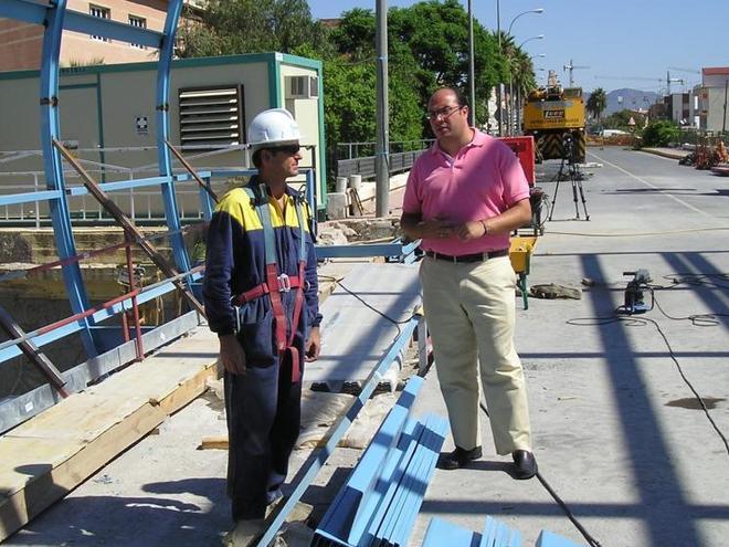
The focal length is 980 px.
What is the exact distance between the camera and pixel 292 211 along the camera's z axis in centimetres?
440

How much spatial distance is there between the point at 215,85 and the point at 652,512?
14.3m

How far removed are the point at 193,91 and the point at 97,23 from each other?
10.3 metres

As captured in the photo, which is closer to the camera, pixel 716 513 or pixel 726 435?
pixel 716 513

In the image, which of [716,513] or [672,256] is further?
[672,256]

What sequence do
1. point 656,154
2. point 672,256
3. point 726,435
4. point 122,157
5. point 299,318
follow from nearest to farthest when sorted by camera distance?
1. point 299,318
2. point 726,435
3. point 672,256
4. point 122,157
5. point 656,154

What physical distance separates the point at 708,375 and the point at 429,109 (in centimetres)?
358

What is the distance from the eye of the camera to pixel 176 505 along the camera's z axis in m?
5.02

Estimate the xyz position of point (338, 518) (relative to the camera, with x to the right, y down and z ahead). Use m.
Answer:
(-0.11, 1.00, 3.96)

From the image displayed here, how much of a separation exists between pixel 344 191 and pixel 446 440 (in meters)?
16.9

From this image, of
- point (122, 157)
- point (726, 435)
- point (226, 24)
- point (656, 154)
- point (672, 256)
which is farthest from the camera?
point (656, 154)

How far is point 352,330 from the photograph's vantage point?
8039 mm

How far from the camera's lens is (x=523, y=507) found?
4.91 meters

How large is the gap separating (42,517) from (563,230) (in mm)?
13688

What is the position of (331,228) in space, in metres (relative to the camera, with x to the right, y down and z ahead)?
(-0.62, -0.86, 18.57)

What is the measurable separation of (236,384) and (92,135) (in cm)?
1569

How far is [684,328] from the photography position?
9.07m

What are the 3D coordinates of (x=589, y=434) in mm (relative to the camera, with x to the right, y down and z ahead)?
(1399, 1004, 6102)

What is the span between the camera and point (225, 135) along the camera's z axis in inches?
696

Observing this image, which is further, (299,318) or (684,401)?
(684,401)

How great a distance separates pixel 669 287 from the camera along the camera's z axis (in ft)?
36.4

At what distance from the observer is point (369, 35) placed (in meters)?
53.3

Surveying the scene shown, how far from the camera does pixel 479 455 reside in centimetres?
548
